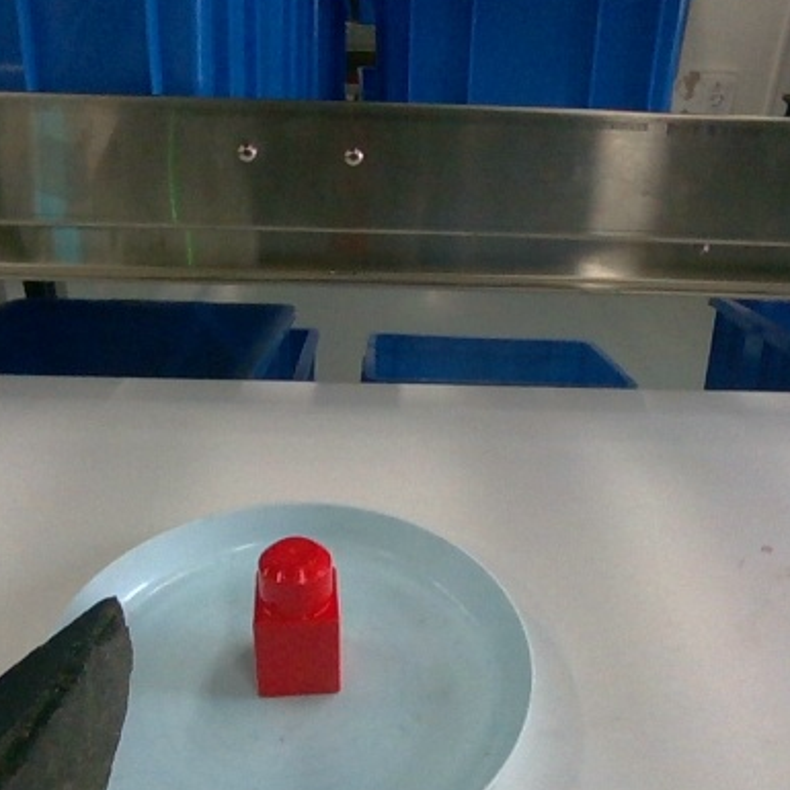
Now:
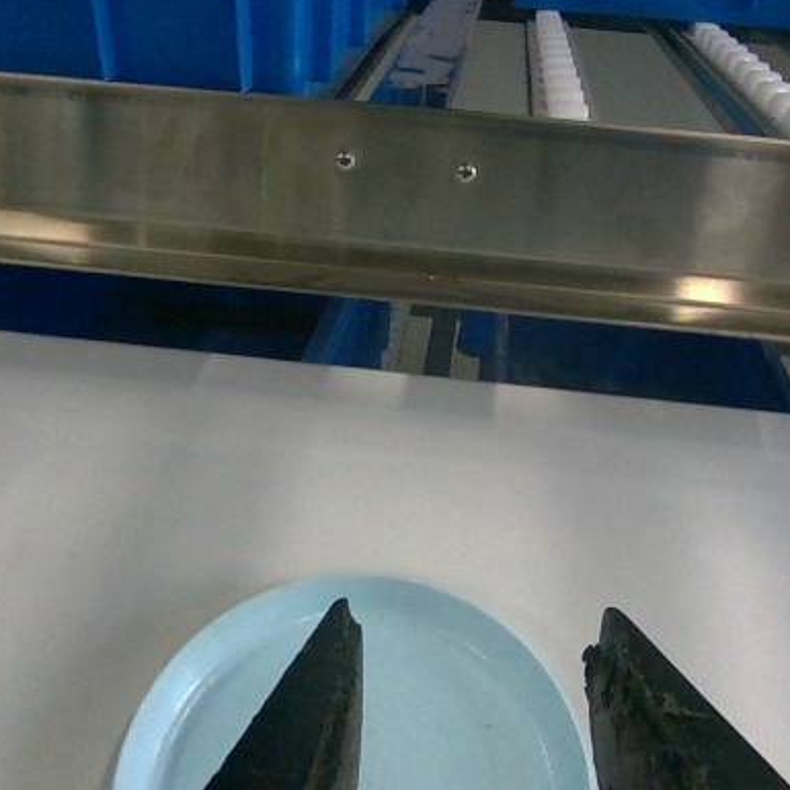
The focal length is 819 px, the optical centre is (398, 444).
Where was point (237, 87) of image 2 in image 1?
[147, 92]
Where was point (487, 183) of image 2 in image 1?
[381, 165]
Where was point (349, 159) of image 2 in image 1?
[250, 151]
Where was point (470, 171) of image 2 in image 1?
[358, 155]
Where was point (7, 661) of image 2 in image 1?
out of view
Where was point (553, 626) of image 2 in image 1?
[475, 545]
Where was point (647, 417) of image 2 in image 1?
[541, 398]
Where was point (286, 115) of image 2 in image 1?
[192, 114]
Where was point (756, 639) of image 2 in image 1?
[666, 541]
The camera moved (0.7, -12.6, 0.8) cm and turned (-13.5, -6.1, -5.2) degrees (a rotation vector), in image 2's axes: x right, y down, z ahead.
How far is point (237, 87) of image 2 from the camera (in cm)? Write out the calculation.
Match in image 1: (147, 92)
Lens distortion: small
With the camera's turn undone = (147, 92) rotated by (13.5, 6.1, 5.2) degrees = (256, -175)
Disparity in y = -175 - 87 = -262 px
Pixels from centre = -175 - 444 = -619 px
Depth = (focal length * move down - pixels from centre * move ahead) / disparity = (819 * (-12.6) - (-619) * 0.8) / (-262) = (-10319.4 - (-495.2)) / (-262) = -9824.2 / (-262) = 37.5 cm
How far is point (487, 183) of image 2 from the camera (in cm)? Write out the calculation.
Match in image 1: (381, 165)
Lens distortion: small
With the camera's turn undone = (381, 165) rotated by (13.5, 6.1, 5.2) degrees = (510, -72)
Disparity in y = -72 - 183 = -255 px
Pixels from centre = -72 - 444 = -516 px
Depth = (focal length * move down - pixels from centre * move ahead) / disparity = (819 * (-12.6) - (-516) * 0.8) / (-255) = (-10319.4 - (-412.8)) / (-255) = -9906.6 / (-255) = 38.8 cm
